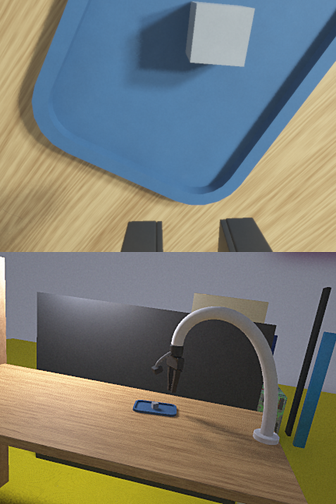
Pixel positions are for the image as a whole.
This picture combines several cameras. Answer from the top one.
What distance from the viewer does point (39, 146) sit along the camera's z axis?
0.592ft

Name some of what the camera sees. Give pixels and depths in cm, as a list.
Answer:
- tray (175, 106): 17.1 cm
- cube (218, 33): 13.4 cm

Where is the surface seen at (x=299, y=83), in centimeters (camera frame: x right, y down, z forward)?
(6.6, -2.1, 16.2)

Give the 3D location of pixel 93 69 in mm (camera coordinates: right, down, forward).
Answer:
(-38, -28, 162)

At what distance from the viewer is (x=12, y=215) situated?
19.8 centimetres

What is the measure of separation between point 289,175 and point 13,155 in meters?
0.17

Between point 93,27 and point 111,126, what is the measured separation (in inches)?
2.05

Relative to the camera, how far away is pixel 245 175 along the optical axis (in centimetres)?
18.0

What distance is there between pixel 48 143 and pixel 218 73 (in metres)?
0.10

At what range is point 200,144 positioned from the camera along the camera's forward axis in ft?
0.59

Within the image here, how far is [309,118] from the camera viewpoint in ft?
0.59

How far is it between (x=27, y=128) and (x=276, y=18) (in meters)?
0.14

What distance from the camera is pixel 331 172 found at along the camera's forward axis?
0.636 ft

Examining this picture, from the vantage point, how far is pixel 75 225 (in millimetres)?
203

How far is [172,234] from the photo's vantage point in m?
0.21
